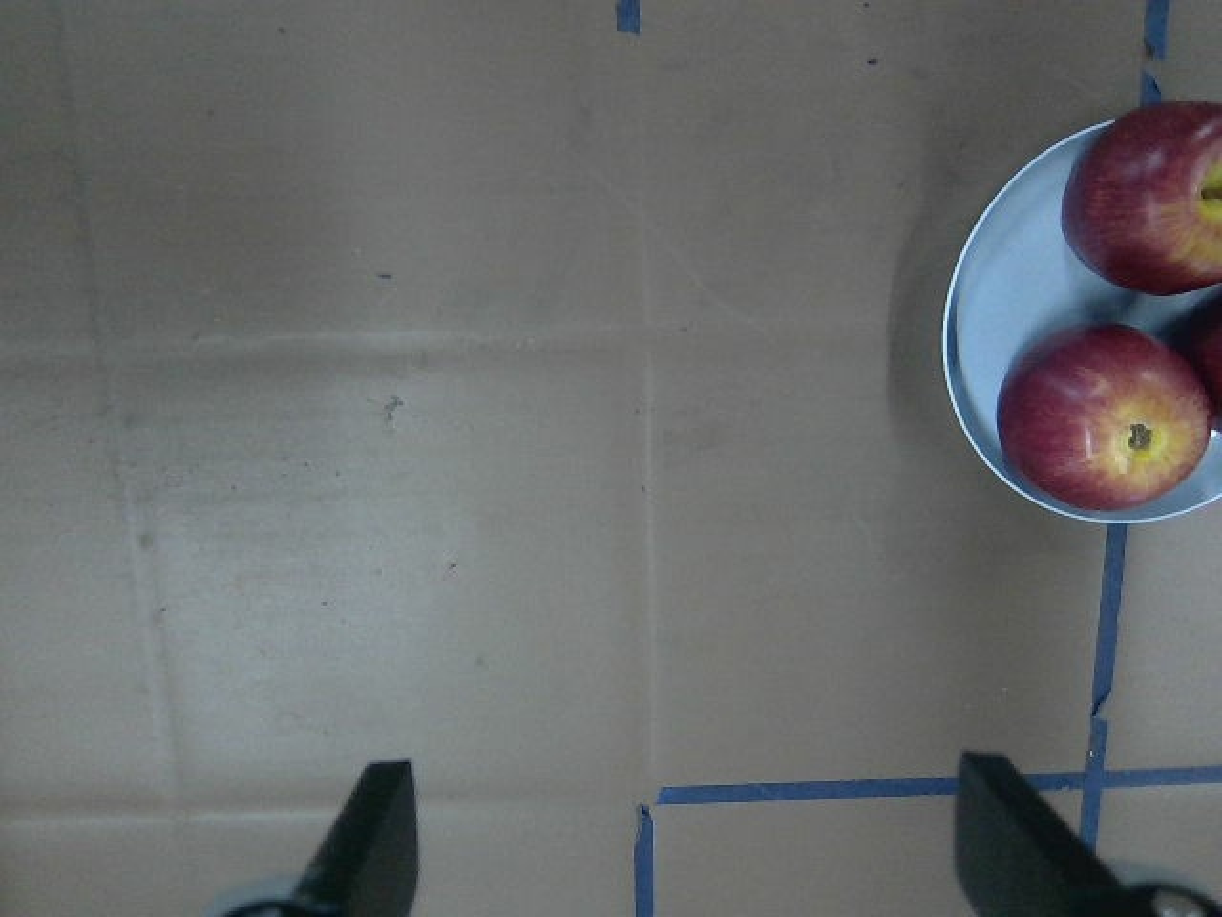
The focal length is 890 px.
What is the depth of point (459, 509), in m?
0.433
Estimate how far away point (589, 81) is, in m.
0.395
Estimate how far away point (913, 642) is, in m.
0.452
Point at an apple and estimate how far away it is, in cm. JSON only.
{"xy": [1142, 191], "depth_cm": 34.4}
